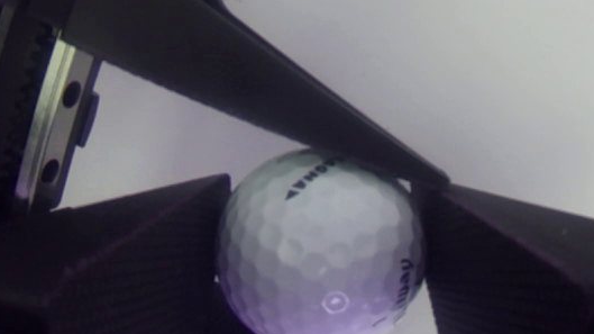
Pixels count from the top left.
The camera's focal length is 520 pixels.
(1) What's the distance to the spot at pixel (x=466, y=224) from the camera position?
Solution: approx. 10 cm
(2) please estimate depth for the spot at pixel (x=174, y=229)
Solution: approx. 10 cm
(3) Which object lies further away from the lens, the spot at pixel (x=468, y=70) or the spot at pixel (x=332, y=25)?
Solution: the spot at pixel (x=332, y=25)
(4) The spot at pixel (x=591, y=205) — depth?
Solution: approx. 17 cm
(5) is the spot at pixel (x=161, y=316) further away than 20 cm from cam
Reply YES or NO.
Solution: NO
